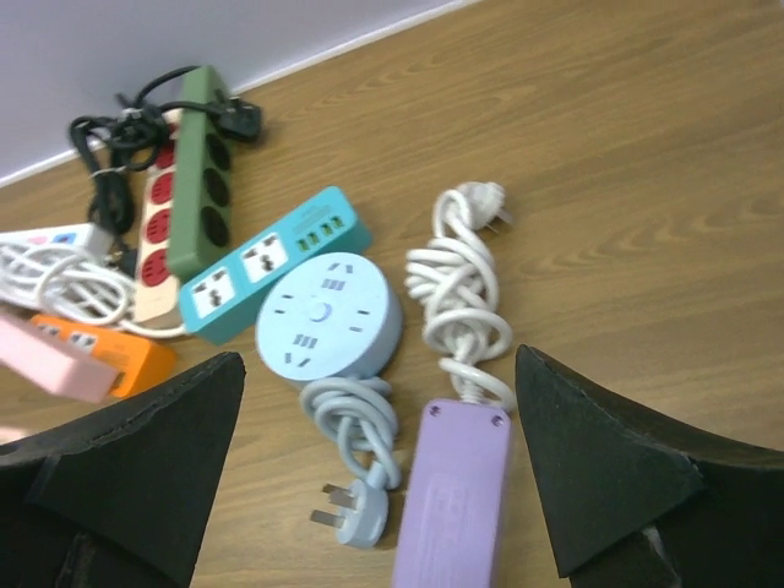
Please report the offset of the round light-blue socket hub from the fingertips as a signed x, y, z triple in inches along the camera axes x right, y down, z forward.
-1.5, -0.3, 6.9

